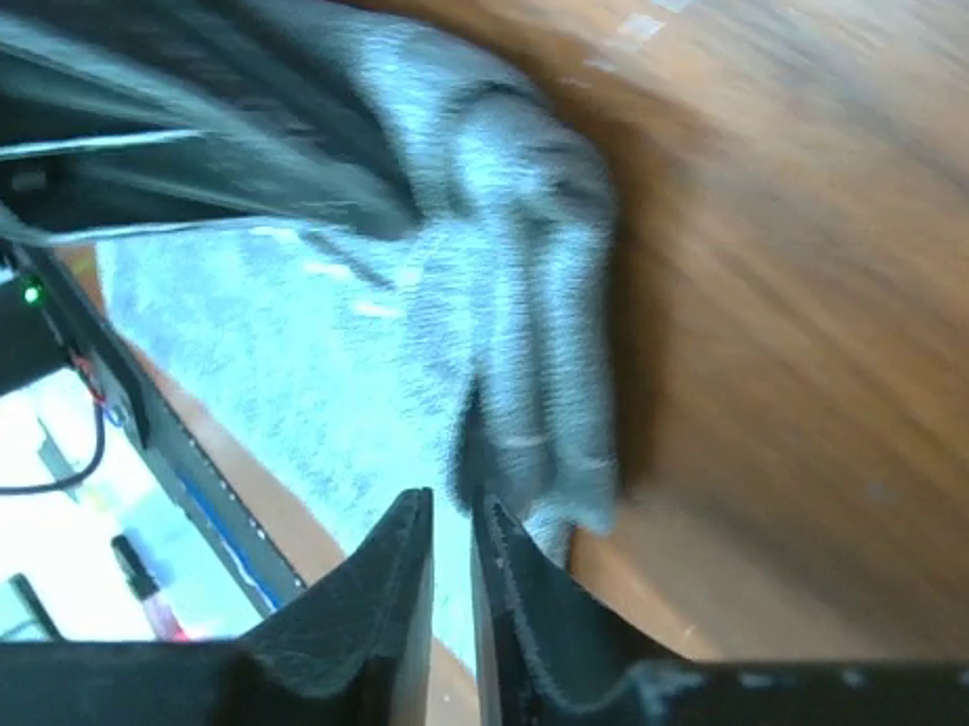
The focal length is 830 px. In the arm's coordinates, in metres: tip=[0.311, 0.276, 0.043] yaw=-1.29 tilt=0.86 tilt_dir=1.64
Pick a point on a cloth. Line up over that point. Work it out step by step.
Cloth: pixel (437, 357)
Going straight down, the gripper lands at: (480, 482)
Offset right in the picture: about -0.023 m
Offset up in the picture: about 0.012 m
Picture right, in the arm's axes = (cos(yaw), sin(yaw)) = (cos(-1.29), sin(-1.29)) = (0.277, -0.961)
Picture up, in the arm's axes = (-sin(yaw), cos(yaw)) = (0.961, 0.277)
Move = offset right * picture right + offset up * picture up = -0.023 * (0.277, -0.961) + 0.012 * (0.961, 0.277) = (0.005, 0.025) m
New position = tip + move = (0.311, 0.276) + (0.005, 0.025) = (0.316, 0.301) m
Distance to move = sqrt(0.005^2 + 0.025^2) = 0.025 m
Lined up before moving (within 0.02 m)? 0.025 >= 0.02, so no
